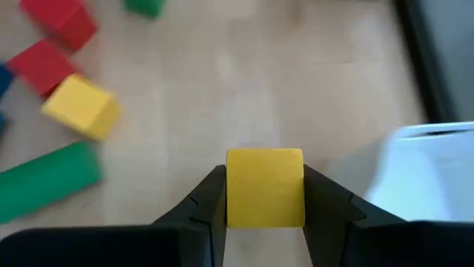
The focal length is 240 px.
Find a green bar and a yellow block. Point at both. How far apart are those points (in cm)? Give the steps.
Green bar: at (41, 181), depth ~ 14.3 cm
Yellow block: at (265, 186), depth ~ 9.2 cm
Difference in the image plane ~ 13.0 cm
Depth difference = 14.3 - 9.2 = 5.1 cm
Distance = sqrt(difference in the image plane**2 + depth difference**2) = sqrt(13.0**2 + 5.1**2) = 14.0 cm
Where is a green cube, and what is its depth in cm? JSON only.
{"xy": [150, 11], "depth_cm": 20.2}
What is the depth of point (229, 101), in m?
0.209
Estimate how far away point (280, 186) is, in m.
0.092
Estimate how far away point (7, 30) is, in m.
0.184
